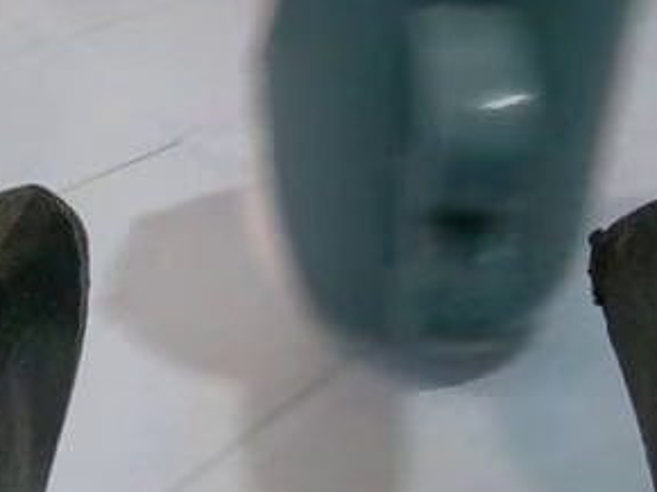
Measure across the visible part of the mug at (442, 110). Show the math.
Real size ~ 6.5 cm
Edges: (261, 67), (598, 147)
Size in the image = sqrt((598 - 261)**2 + (147 - 67)**2) = 346 px
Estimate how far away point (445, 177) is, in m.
0.152
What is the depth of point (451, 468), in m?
0.171
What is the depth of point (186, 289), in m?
0.223
